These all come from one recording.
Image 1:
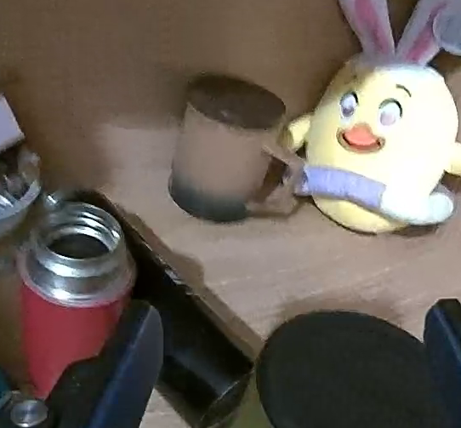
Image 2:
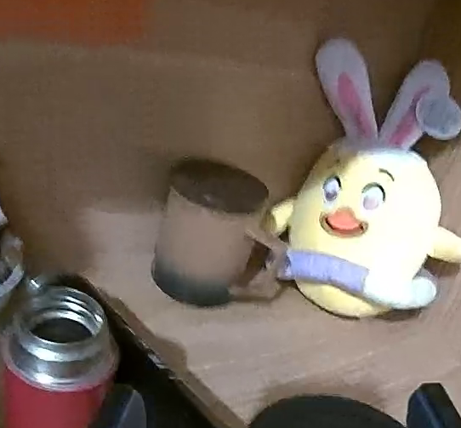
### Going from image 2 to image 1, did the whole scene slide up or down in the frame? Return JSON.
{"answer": "up"}

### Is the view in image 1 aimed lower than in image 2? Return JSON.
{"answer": "yes"}

